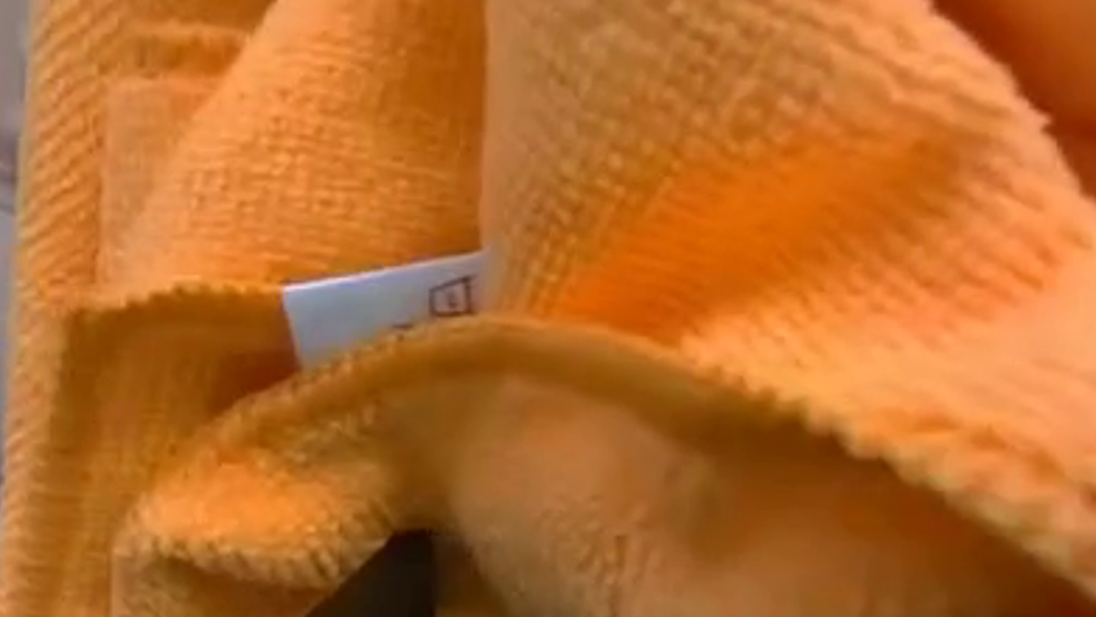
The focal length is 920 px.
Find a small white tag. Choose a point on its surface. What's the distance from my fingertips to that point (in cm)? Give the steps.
Where the fingertips would meet: pixel (534, 571), depth ≈ 10.9 cm
Small white tag: pixel (351, 309), depth ≈ 9.8 cm
Forward = object depth − fingertip depth = 9.8 − 10.9 = -1.1 cm
Right of the fingertips ≈ -2.1 cm
Down from the fingertips ≈ -3.0 cm
Total distance = √(forward² + right² + down²) = √((-1.1)² + (-2.1)² + (-3.0)²) = 3.8 cm
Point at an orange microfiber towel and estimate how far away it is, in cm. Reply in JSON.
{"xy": [850, 450], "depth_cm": 6.8}
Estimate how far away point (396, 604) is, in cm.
8.3
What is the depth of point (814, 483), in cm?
7.1
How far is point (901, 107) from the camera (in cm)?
7.2
